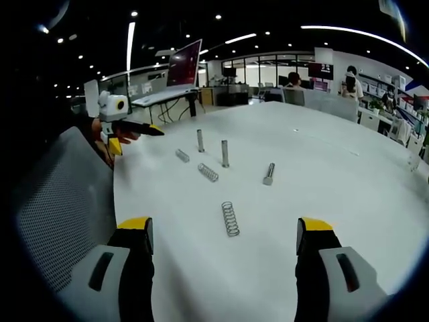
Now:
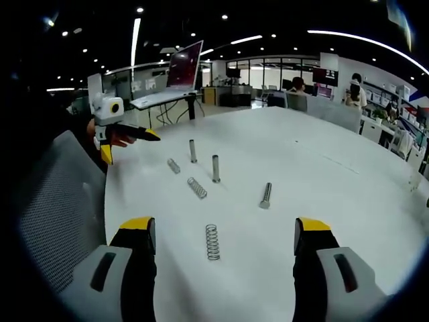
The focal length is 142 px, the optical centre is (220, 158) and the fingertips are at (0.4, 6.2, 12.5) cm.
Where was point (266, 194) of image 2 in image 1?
[269, 172]
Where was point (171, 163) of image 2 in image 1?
[179, 153]
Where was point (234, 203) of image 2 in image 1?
[245, 183]
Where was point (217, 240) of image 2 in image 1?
[234, 217]
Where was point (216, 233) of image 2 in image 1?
[232, 210]
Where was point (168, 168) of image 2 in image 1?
[177, 158]
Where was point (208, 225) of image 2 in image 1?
[223, 203]
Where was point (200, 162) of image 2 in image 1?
[208, 152]
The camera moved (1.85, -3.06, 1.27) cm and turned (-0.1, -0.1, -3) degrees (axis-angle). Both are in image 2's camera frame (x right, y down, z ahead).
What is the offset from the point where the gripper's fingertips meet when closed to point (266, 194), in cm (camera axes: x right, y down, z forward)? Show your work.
In image 1: (269, 172)
Lens distortion: small
Corrected for the turn = (269, 172) rotated by (0.1, 0.1, 3) degrees = (268, 174)
Shift in y = 174 - 194 = -20 px
Pixels from centre = 174 - 158 = 16 px
Depth = (focal length * move down - pixels from centre * move ahead) / shift = (142 * (-3.06) - 16 * 1.27) / (-20) = (-434.52 - 20.32) / (-20) = -454.84 / (-20) = 22.7 cm
Right of the camera: about 7.8 cm
Down from the camera: about 6.2 cm
Offset = (right, down, depth) - fingertips = (7.8, 6.2, 22.7) - (0.4, 6.2, 12.5) = (7.4, 0.0, 10.2) cm
Between the fingers? no
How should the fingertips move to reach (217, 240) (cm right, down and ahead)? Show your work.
In image 1: (234, 217)
Lens distortion: too large to triangulate
Depth by eye: about 17.3 cm
Right of the camera: about -0.4 cm
Down from the camera: about 11.4 cm
Offset = (right, down, depth) - fingertips = (-0.4, 11.4, 17.3) - (0.4, 6.2, 12.5) = (-0.8, 5.2, 4.8) cm
Between the fingers? no
